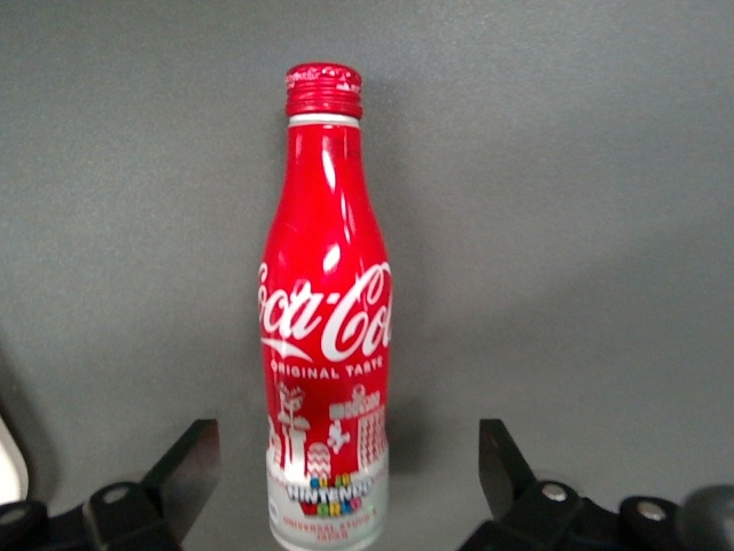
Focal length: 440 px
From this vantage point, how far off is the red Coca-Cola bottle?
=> Along the camera's viewing axis, the red Coca-Cola bottle is 14.4 cm out.
